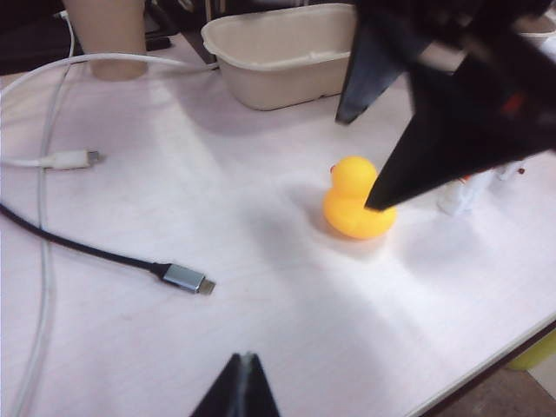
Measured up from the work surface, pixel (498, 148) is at 10.7 cm.
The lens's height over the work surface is 19.2 cm.
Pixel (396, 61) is 9.2 cm above the work surface.
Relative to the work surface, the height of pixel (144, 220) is 0.0 cm.
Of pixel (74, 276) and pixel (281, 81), pixel (74, 276) is lower.
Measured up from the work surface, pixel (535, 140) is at 12.0 cm.
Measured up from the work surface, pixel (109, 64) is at 1.7 cm.
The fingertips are 9.7 cm off the work surface.
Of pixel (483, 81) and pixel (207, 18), pixel (483, 81) is higher.
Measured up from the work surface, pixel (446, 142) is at 10.2 cm.
